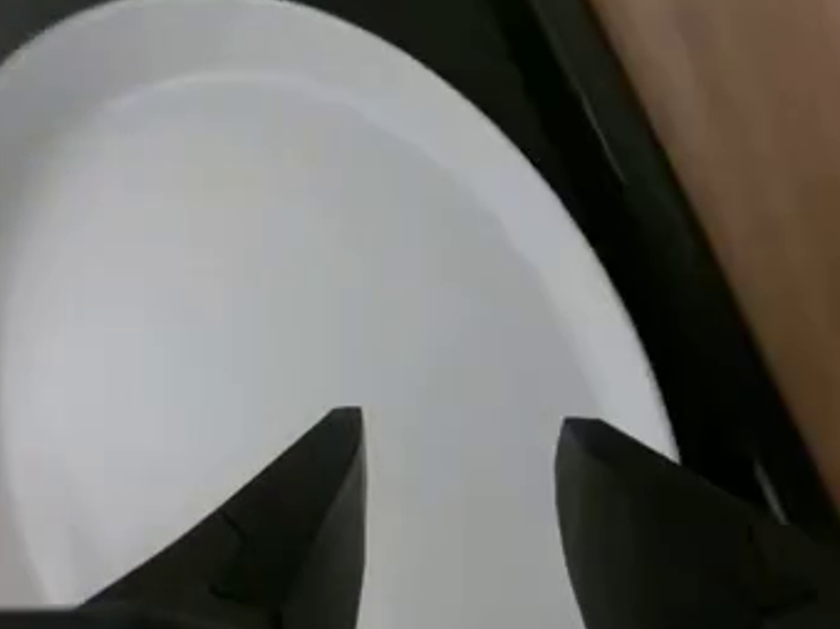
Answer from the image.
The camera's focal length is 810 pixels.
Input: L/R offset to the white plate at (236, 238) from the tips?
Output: About 61 millimetres to the left, I think.
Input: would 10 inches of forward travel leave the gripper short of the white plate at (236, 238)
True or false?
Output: False
